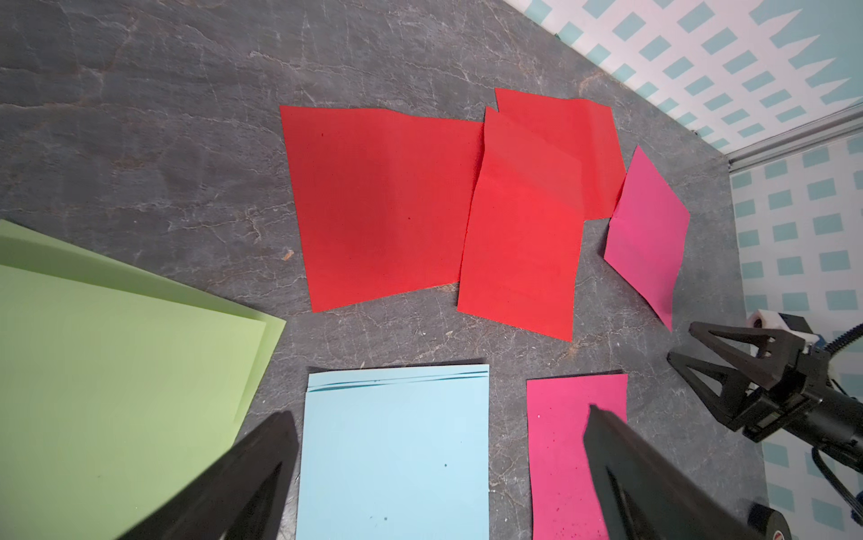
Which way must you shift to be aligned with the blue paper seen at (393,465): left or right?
Left.

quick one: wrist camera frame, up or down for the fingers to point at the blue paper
Down.

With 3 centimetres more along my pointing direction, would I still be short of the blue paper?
Yes.

